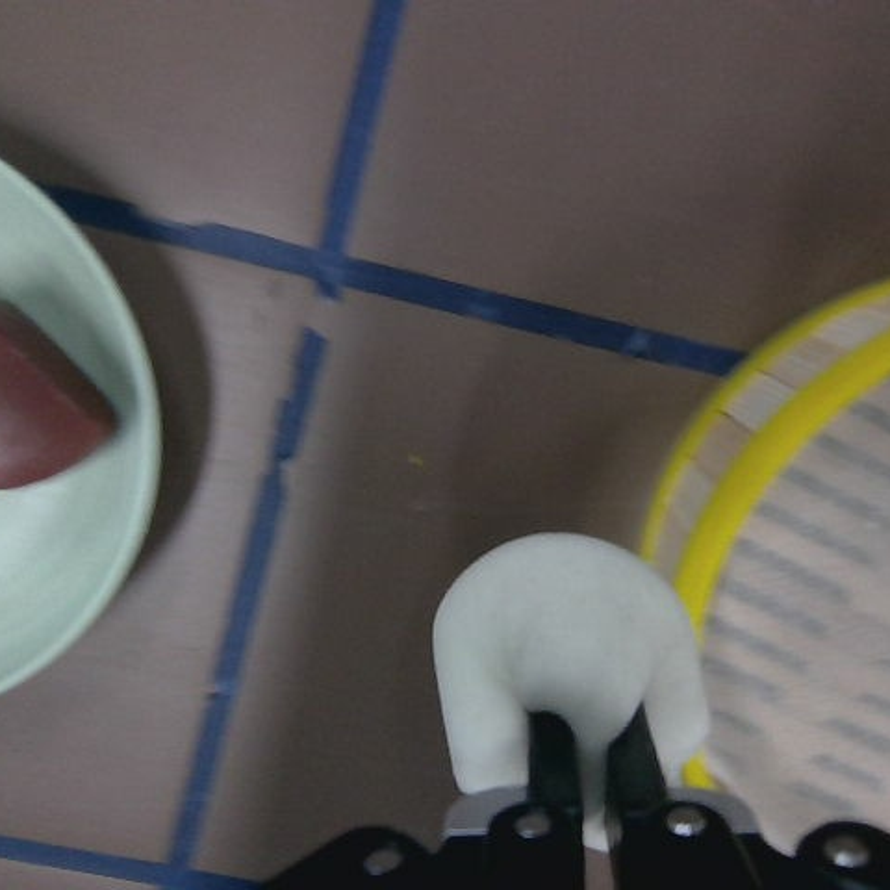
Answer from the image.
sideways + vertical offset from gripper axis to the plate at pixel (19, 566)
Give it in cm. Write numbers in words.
Left: eighteen centimetres, up: zero centimetres.
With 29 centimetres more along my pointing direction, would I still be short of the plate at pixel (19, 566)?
No.
